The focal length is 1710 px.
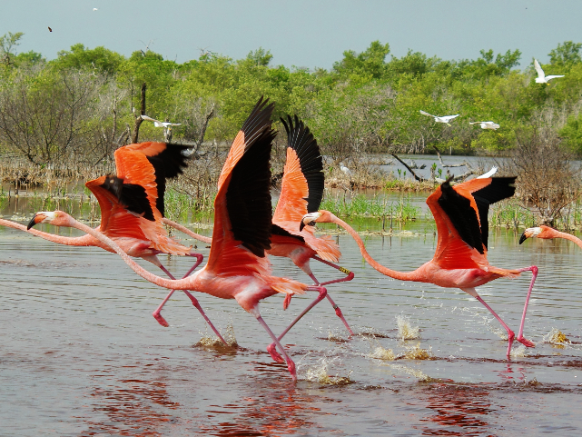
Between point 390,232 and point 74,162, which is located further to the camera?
point 74,162

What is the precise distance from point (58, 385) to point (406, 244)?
73.4 feet

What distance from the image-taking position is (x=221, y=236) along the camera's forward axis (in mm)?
13575

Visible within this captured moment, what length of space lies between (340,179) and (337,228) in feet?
51.1

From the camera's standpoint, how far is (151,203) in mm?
19014

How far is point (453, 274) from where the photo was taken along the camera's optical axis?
1755 cm

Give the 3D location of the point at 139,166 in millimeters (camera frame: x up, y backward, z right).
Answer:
(577, -19124, -1689)

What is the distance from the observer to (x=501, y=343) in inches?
690

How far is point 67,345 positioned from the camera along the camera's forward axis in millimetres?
15700

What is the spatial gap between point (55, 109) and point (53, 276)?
4636 centimetres

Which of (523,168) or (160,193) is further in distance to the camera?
(523,168)

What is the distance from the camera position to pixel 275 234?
17.2 metres

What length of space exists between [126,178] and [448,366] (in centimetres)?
522

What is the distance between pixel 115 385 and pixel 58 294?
834 centimetres

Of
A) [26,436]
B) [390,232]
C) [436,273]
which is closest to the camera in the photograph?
[26,436]

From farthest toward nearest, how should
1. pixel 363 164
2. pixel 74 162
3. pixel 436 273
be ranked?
pixel 363 164 → pixel 74 162 → pixel 436 273

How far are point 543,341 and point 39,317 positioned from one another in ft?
17.5

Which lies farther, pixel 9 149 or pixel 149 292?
pixel 9 149

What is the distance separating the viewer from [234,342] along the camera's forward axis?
1665 centimetres

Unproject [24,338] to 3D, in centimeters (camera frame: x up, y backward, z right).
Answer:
(-113, -1619, -250)

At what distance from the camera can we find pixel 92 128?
74.0 m

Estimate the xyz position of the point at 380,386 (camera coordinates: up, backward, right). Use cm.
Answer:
(-134, -1365, 72)

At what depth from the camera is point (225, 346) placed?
53.8ft
